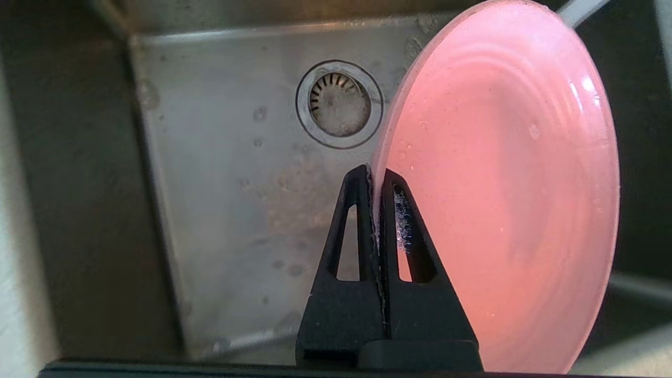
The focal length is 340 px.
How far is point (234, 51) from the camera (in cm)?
39.6
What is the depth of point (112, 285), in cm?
23.9
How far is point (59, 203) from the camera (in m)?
0.20
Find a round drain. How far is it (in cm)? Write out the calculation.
Pixel: (339, 96)
Edges: (339, 61), (339, 148)
Size in the image = 148 − 61 = 87 px
Real size ≈ 10.9 cm
Depth = focal length × real size ÷ size in the image = 340 × 10.9 ÷ 87 = 42.6 cm
